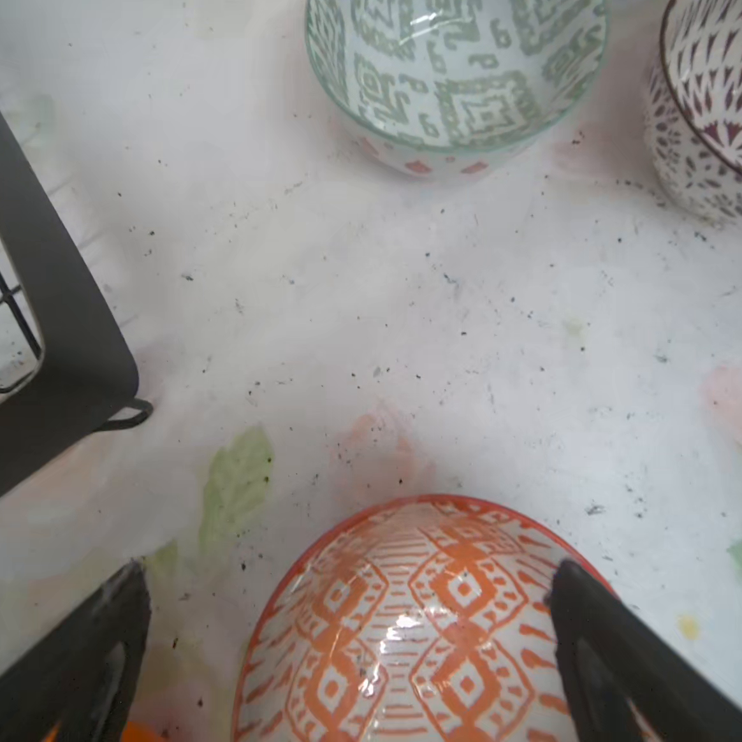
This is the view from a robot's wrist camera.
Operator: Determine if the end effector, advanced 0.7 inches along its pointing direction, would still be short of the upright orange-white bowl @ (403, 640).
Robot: yes
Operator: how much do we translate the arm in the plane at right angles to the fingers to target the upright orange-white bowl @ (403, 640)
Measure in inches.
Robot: 0.7 inches to the right, 3.2 inches down
